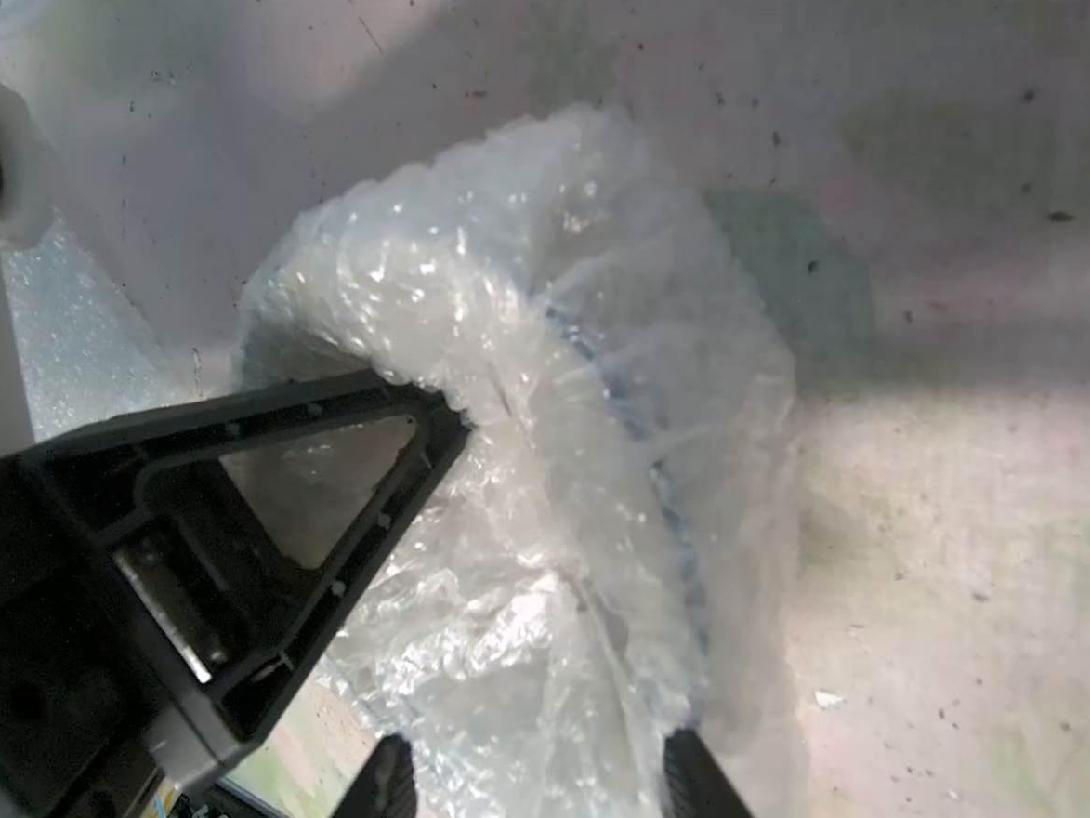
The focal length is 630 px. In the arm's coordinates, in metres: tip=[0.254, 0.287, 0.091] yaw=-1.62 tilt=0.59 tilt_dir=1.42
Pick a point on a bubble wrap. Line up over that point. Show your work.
Bubble wrap: at (487, 619)
Spot straight below the gripper: (699, 503)
Offset right in the picture ≈ -0.029 m
Offset up in the picture ≈ -0.013 m
Picture right, in the arm's axes = (cos(yaw), sin(yaw)) = (cos(-1.62), sin(-1.62)) = (-0.049, -0.999)
Picture up, in the arm's axes = (-sin(yaw), cos(yaw)) = (0.999, -0.049)
Move = offset right × picture right + offset up × picture up = -0.029 × (-0.049, -0.999) + (-0.013) × (0.999, -0.049) = (-0.012, 0.030) m
Target = tip + move = (0.254, 0.287) + (-0.012, 0.030) = (0.242, 0.317) m
Distance to move = √((-0.012)² + 0.030²) = 0.032 m
Lined up to begin with (within 0.02 m)? 0.032 ≥ 0.02, so no
